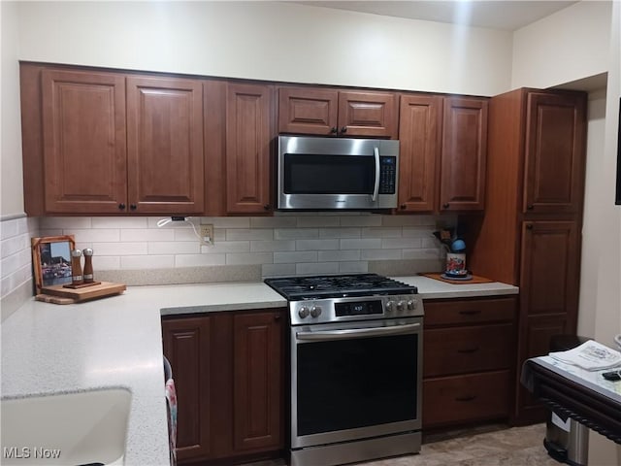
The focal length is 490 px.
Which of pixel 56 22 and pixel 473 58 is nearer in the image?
pixel 56 22

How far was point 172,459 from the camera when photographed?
4.28 ft

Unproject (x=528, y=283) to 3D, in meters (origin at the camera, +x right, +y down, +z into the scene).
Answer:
(1.36, 0.32, 3.03)

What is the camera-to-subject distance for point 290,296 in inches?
102

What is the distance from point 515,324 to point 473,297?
0.38 meters

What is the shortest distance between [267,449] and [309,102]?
200 centimetres

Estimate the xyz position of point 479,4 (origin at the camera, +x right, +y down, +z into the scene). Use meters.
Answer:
(1.01, -1.36, 2.88)

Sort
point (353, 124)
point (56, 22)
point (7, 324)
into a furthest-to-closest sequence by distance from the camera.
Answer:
point (353, 124) → point (56, 22) → point (7, 324)

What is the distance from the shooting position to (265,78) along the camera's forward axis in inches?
111

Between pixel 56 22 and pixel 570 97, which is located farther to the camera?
pixel 570 97

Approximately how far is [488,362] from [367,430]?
2.99 ft

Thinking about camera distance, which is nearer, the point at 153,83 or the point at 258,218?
the point at 153,83

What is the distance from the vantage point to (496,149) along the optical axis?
316cm

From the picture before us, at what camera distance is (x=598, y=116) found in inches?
119

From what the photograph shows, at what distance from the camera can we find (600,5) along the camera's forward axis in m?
2.73

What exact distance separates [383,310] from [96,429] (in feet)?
5.50

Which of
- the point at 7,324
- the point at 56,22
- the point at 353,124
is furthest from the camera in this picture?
the point at 353,124

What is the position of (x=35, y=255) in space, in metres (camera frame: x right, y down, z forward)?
(-1.40, 0.12, 2.48)

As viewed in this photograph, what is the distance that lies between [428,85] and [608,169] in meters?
1.28

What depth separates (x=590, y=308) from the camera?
3121 mm

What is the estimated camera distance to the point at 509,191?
9.98 feet

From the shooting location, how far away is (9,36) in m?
2.26

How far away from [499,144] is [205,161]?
1867 mm
